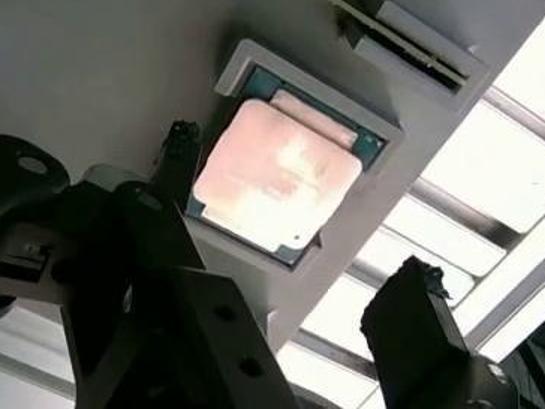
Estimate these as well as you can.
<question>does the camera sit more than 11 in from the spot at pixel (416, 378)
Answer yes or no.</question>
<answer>No</answer>
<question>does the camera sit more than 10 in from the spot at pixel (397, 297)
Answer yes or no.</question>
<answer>No</answer>
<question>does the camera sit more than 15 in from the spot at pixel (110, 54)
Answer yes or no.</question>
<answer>No</answer>
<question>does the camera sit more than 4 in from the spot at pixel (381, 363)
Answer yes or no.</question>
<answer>Yes</answer>
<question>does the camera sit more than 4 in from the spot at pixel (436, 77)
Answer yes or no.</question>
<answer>Yes</answer>
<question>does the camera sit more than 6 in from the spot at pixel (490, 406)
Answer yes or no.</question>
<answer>No</answer>
